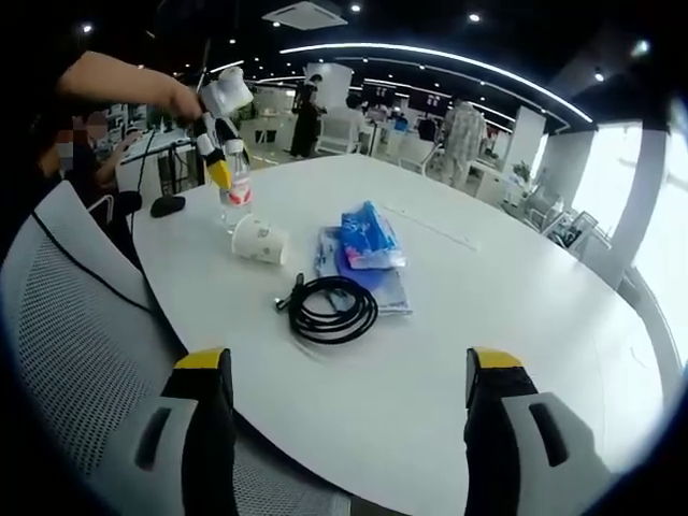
Along the viewing direction, how far away is the spot at (244, 277)? [cm]

31.4 cm.

Quick one: depth of the spot at (327, 416)? [cm]

18.0 cm.

Give me the depth of the spot at (343, 373). [cm]

22.5 cm.

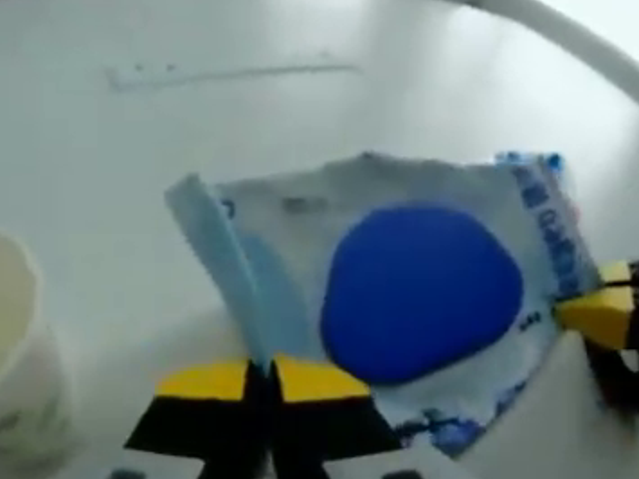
Along the viewing direction, how far away is the spot at (335, 38)? [cm]

49.5 cm.

Quick one: depth of the spot at (285, 114)? [cm]

31.2 cm.

Give me the depth of the spot at (306, 283). [cm]

14.3 cm.

